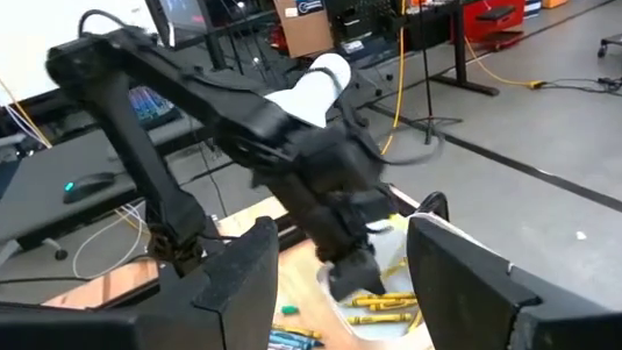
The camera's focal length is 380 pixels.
Quick one: depth of point (615, 247) in metres? Format: JSON
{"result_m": 1.50}
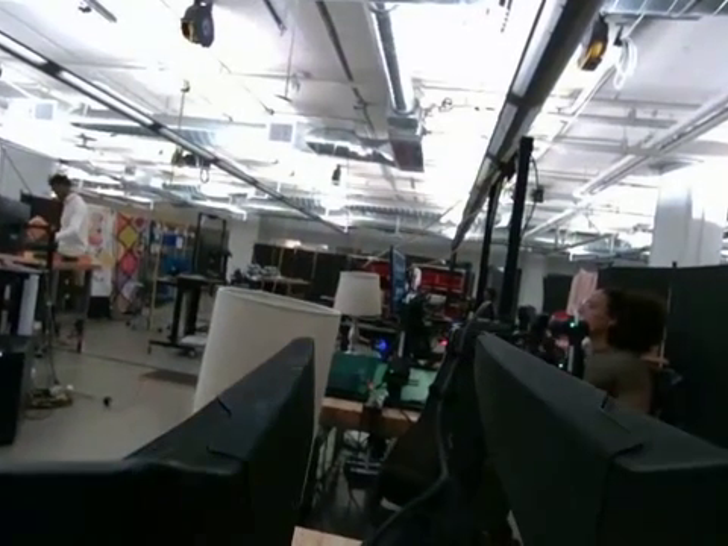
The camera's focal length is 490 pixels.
Quick one: depth of point (633, 135) in metres? Format: JSON
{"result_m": 4.38}
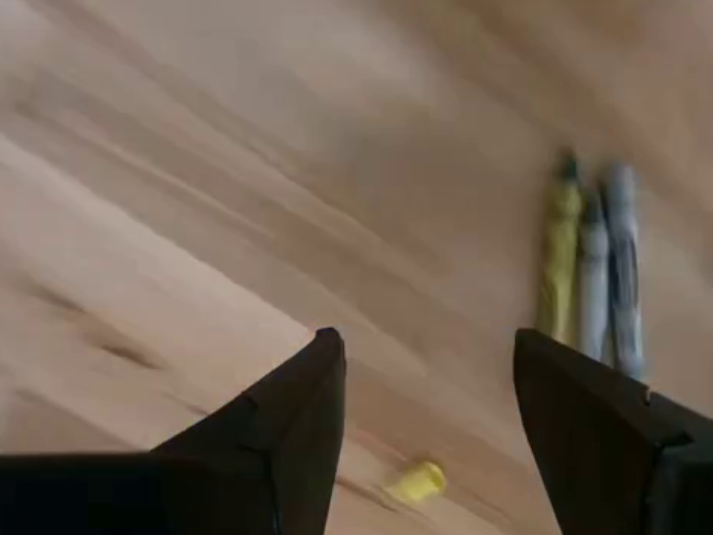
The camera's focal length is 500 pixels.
Quick one: depth of point (387, 64) in metres? Format: JSON
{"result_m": 0.15}
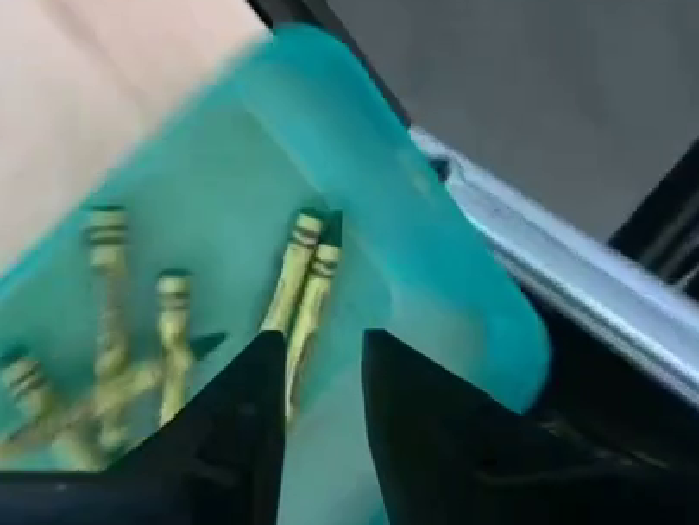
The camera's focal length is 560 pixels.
Quick one: depth of point (226, 282) in metres? Format: JSON
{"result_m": 0.19}
